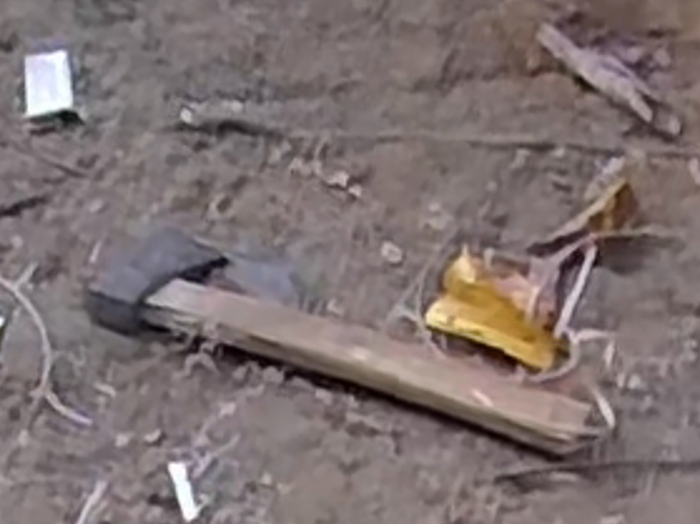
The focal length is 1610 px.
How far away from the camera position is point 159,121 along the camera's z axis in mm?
1013

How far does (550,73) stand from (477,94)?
0.053 metres

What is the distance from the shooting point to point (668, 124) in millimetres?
1025

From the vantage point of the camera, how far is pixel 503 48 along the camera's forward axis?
3.642 ft

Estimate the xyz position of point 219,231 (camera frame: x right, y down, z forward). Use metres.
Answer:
(-0.076, -0.017, 0.932)

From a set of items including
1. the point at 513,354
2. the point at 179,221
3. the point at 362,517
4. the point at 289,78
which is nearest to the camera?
the point at 362,517

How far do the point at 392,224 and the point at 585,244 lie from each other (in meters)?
0.114

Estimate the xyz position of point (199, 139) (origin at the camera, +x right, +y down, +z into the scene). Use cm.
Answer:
(-9.3, -7.6, 99.6)

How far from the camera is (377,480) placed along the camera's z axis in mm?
771

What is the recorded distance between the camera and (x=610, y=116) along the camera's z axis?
1.030m

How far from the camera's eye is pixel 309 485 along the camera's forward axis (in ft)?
2.529

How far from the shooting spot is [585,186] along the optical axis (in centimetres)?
97.5

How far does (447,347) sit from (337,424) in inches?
2.99

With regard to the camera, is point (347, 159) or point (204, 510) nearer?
point (204, 510)

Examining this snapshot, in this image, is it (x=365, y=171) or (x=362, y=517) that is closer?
(x=362, y=517)

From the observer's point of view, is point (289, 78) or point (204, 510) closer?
point (204, 510)

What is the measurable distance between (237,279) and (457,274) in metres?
0.123

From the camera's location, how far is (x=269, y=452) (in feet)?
2.602

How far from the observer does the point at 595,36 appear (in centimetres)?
111.6

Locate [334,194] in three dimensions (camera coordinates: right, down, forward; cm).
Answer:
(-0.9, -4.1, 96.2)

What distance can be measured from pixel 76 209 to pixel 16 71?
0.150m

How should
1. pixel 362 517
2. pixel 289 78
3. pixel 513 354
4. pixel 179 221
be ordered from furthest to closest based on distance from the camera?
1. pixel 289 78
2. pixel 179 221
3. pixel 513 354
4. pixel 362 517

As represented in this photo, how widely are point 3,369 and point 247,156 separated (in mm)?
227
